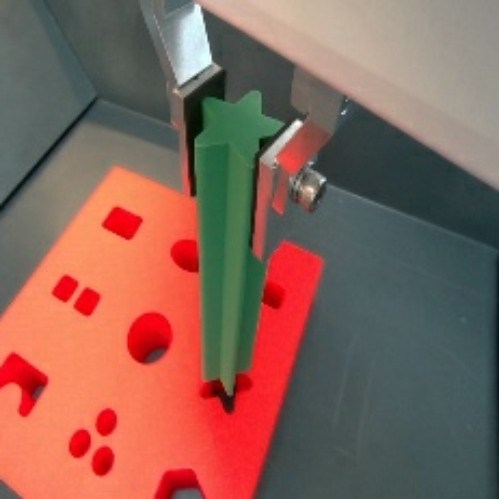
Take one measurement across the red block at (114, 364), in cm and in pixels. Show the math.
Actual span ≈ 22.7 cm
Edges: (4, 314), (272, 436)
Span in the image = √((272 - 4)² + (436 - 314)²) = 294 px
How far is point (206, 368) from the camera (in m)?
0.212
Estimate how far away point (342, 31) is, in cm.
7.0
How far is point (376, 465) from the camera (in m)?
0.264
